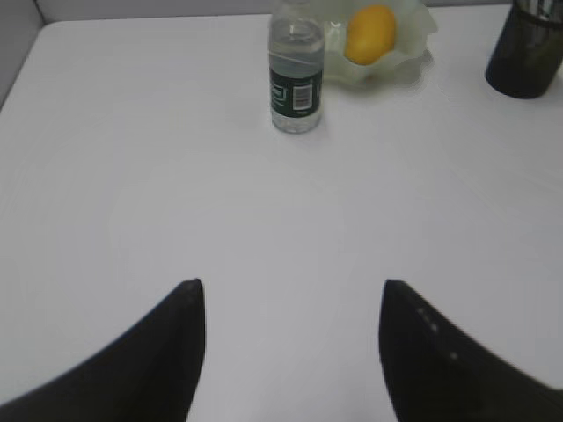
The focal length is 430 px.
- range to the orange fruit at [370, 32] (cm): 56
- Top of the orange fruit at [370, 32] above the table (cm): 5
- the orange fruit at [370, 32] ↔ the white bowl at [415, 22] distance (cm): 8
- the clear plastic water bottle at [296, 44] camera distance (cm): 43
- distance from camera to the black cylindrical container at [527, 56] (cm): 51
